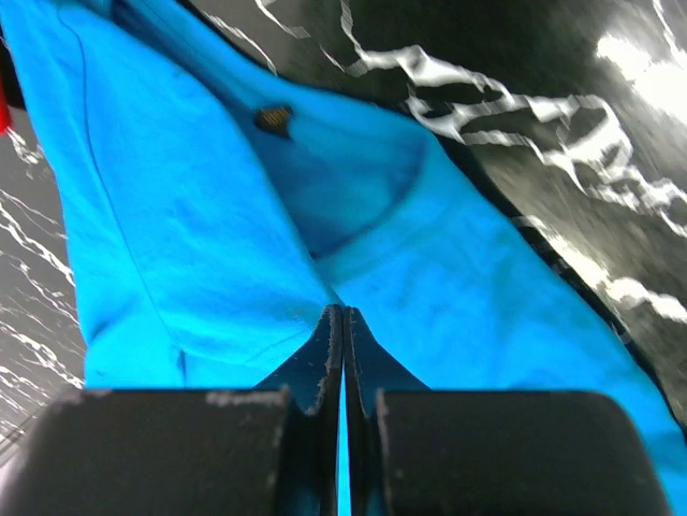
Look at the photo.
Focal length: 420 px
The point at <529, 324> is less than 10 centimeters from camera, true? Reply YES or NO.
NO
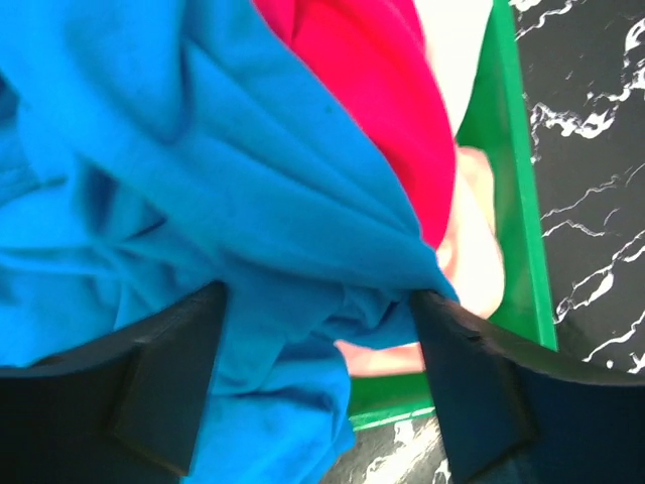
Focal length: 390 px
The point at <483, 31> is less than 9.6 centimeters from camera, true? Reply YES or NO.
NO
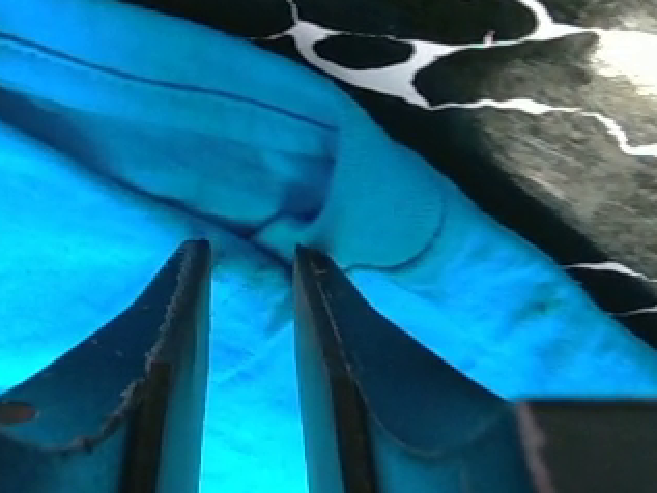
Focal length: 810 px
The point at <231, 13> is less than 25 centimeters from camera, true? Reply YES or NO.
YES
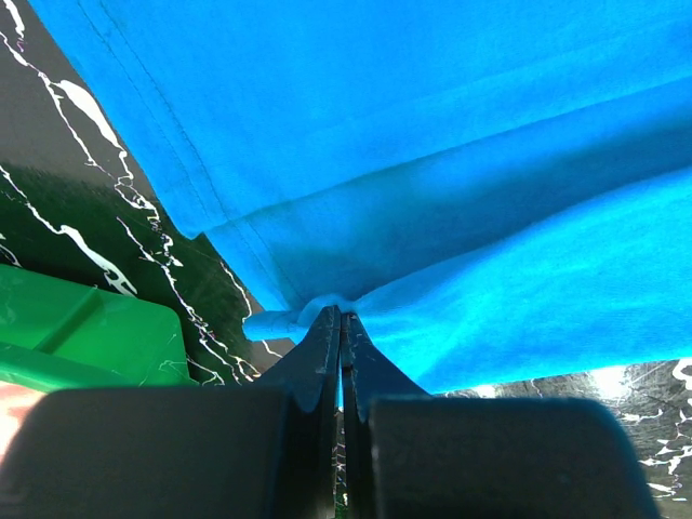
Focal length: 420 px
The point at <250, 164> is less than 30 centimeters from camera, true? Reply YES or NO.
YES
